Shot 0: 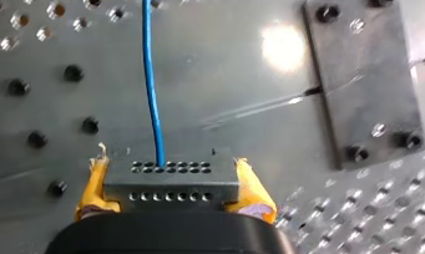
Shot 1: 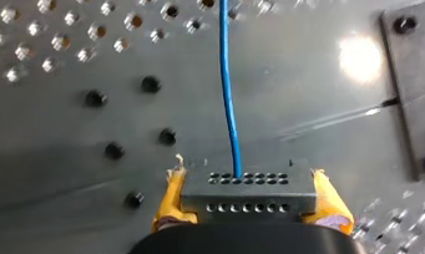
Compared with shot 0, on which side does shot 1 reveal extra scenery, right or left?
left
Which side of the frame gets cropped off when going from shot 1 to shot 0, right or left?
left
